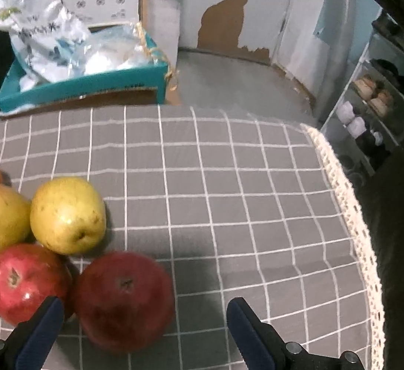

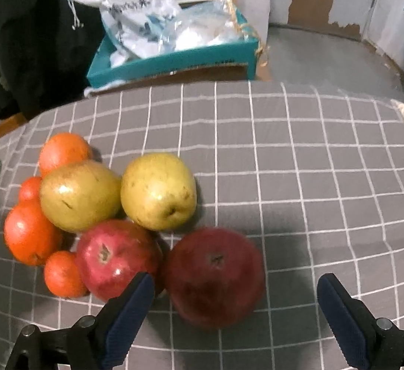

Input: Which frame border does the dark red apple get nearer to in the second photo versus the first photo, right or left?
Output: right
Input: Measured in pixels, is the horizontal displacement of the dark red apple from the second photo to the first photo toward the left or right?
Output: left
